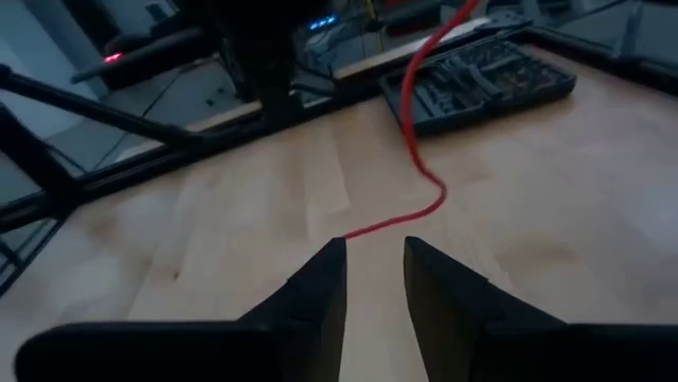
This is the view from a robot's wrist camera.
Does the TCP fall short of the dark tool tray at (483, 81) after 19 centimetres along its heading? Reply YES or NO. YES
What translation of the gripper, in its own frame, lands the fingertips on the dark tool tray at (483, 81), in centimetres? right: 14.7, then up: 3.7, then forward: 30.7
